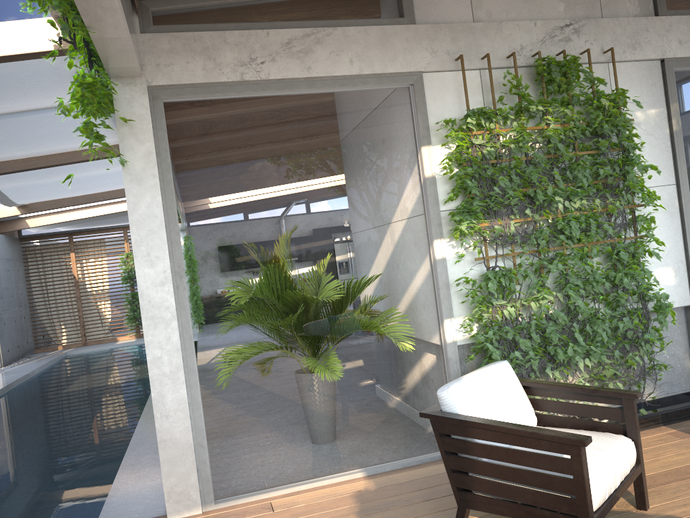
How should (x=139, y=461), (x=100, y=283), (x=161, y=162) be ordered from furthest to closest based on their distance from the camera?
(x=100, y=283) → (x=139, y=461) → (x=161, y=162)

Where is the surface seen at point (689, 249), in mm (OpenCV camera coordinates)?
(2656, -75, 4604)

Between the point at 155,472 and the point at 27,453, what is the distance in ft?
7.02

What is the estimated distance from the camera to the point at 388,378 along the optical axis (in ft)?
13.3

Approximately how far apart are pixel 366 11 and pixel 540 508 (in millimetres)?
3227

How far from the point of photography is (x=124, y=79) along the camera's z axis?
3643 mm

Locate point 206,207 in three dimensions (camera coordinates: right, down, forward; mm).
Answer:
(-879, -327, 3794)

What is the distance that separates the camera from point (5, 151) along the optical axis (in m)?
7.75

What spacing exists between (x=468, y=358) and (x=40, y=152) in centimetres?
703

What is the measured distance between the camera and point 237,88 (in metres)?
3.82

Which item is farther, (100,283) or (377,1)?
(100,283)

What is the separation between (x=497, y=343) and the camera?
4.03 m

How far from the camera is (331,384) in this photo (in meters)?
3.95

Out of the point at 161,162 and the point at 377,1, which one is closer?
the point at 161,162

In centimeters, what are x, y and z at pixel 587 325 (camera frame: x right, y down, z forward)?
(171, 47, 421)

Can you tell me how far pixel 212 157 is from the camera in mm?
3811

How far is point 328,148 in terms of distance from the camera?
399cm

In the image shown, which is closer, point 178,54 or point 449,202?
point 178,54

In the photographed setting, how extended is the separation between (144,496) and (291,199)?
231cm

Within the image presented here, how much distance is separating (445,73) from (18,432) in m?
6.25

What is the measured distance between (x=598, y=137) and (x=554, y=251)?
2.95 ft

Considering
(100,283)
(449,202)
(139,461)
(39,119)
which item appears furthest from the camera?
(100,283)

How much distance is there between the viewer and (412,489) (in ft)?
11.9
